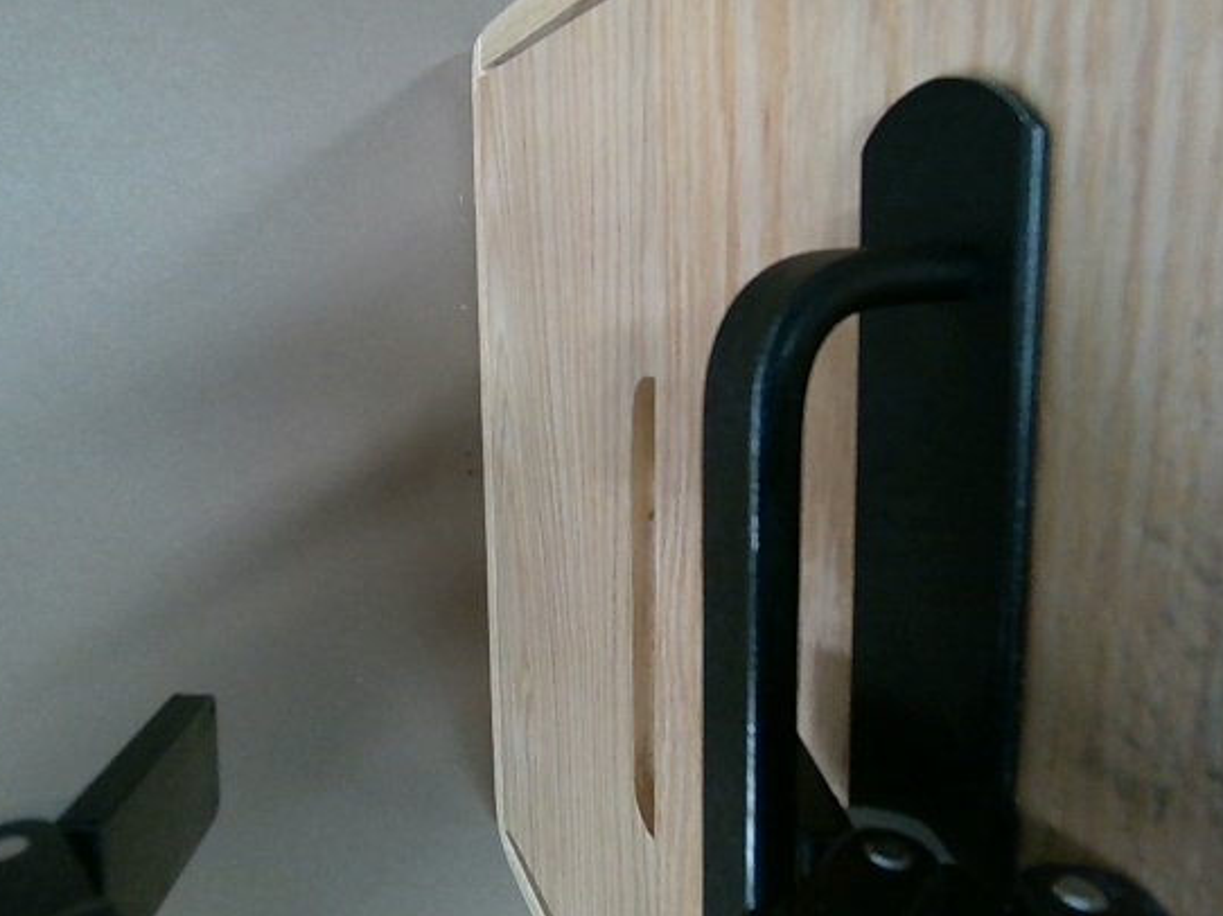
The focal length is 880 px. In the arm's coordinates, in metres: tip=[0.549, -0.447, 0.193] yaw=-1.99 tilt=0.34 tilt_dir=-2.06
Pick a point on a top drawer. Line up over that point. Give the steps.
Top drawer: pixel (572, 400)
Spot straight below the gripper: (336, 442)
Error right in the image ≈ 0.057 m
Error up in the image ≈ 0.031 m
Image right, in the arm's axes = (cos(yaw), sin(yaw)) = (cos(-1.99), sin(-1.99)) = (-0.407, -0.913)
Image up, in the arm's axes = (-sin(yaw), cos(yaw)) = (0.913, -0.407)
Move = error right * image right + error up * image up = 0.057 * (-0.407, -0.913) + 0.031 * (0.913, -0.407) = (0.005, -0.065) m
Goal = tip + move = (0.549, -0.447) + (0.005, -0.065) = (0.554, -0.512) m
Distance to move = sqrt(0.005^2 + (-0.065)^2) = 0.065 m
Lined up already (within 0.02 m)? 0.065 >= 0.02, so no
